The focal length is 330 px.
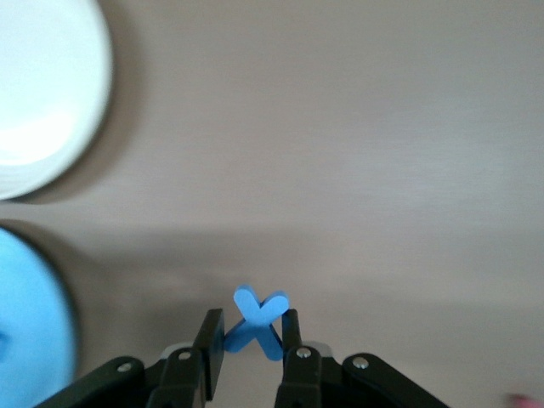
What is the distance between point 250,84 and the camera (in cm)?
25.0

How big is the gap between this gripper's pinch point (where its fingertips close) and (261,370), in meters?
0.108

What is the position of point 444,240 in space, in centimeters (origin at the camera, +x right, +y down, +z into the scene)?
(12.4, 2.6, 23.8)

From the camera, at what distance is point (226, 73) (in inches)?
9.91

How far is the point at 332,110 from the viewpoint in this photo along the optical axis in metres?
0.245

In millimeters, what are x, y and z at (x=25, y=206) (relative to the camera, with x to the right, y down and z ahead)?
(-203, 1, 266)

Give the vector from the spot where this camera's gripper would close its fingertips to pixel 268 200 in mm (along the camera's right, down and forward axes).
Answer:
(6, -64, 85)

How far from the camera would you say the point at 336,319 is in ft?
0.802

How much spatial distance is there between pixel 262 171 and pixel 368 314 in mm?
133

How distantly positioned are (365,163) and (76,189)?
228 mm

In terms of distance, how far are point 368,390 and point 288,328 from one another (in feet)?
0.152

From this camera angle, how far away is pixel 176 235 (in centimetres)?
25.5

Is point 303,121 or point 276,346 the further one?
point 303,121

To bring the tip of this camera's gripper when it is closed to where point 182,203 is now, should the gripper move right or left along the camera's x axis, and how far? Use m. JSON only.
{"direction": "left", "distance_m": 0.060}

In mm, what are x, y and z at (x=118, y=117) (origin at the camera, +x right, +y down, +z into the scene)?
(-123, -69, 259)

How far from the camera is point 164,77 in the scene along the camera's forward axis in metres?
0.256

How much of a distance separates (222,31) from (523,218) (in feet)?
0.861

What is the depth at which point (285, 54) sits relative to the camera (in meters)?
0.248

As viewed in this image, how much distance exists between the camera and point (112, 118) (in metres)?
0.259

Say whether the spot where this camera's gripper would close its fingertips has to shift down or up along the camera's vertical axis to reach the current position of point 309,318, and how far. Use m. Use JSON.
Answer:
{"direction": "down", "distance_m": 0.025}

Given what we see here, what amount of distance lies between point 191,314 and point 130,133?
15.0 cm

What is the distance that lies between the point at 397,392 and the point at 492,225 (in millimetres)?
192

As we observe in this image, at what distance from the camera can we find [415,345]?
0.786ft

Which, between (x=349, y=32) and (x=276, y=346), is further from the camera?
(x=349, y=32)
